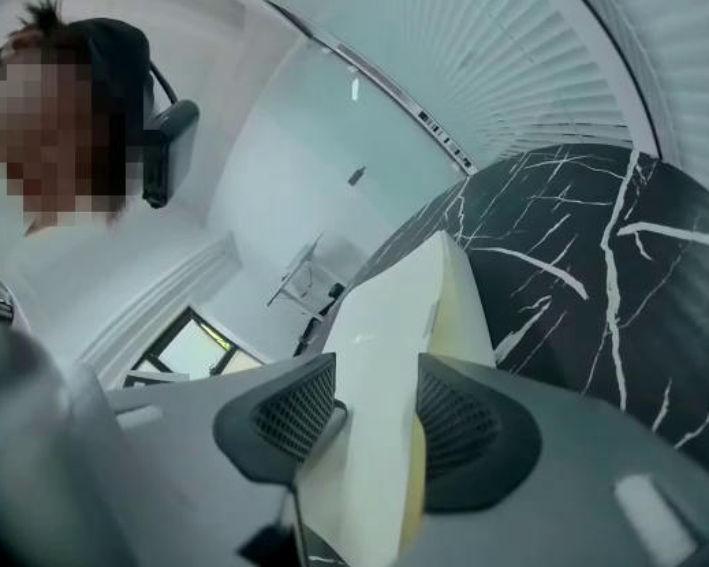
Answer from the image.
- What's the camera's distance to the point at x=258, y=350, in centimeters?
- The point at x=258, y=350 sits 294.5 centimeters from the camera.
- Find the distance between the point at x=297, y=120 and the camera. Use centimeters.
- The distance between the lens and the point at x=297, y=120 is 171.0 centimeters.
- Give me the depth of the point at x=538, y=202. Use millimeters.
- The point at x=538, y=202 sits 197 millimeters from the camera.
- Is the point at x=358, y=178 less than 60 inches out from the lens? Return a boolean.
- false
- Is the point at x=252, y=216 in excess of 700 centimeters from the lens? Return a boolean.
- false
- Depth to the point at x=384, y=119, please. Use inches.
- The camera sees the point at x=384, y=119 at a depth of 60.8 inches.
